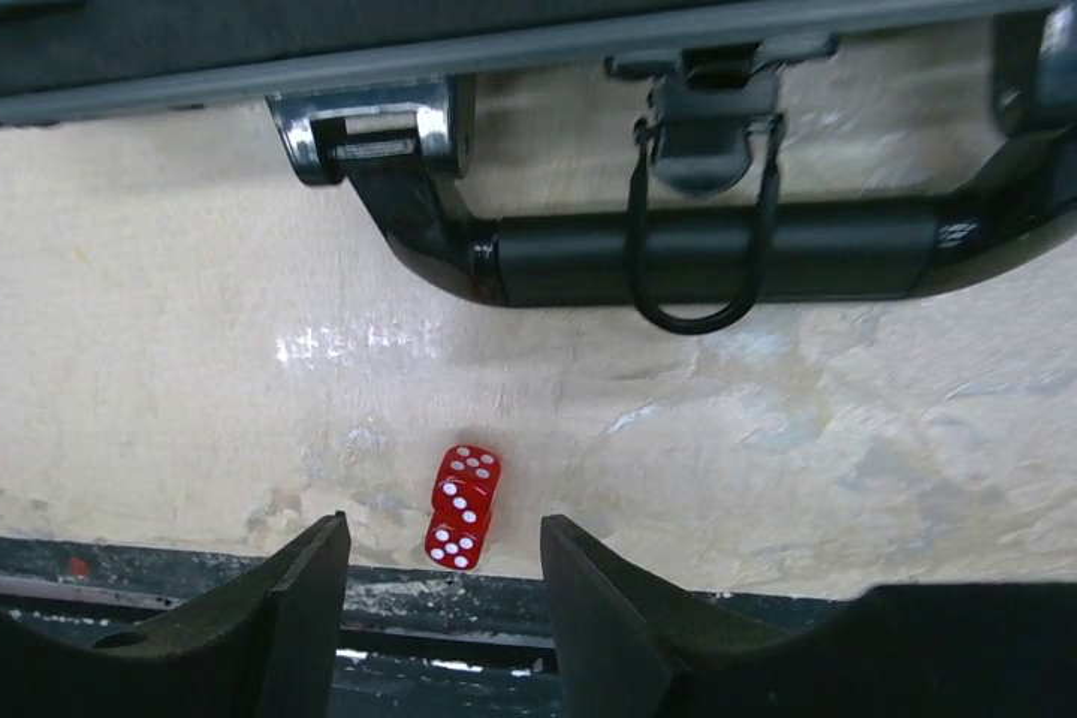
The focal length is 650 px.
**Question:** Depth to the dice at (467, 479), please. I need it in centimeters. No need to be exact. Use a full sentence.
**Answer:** The distance between the lens and the dice at (467, 479) is 19 cm.

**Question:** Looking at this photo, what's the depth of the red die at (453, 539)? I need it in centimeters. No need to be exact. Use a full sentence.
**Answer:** The camera is separated from the red die at (453, 539) by 20 cm.

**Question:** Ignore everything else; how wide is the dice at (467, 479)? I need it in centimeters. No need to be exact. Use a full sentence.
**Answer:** The real width of the dice at (467, 479) is roughly 2 cm.

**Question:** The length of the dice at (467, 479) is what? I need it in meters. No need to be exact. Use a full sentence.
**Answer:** Lengthwise, the dice at (467, 479) comes in at around 0.04 m.

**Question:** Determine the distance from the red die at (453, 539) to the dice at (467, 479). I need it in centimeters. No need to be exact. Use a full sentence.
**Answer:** The estimated distance from the dice at (467, 479) to the red die at (453, 539) is 2 cm.

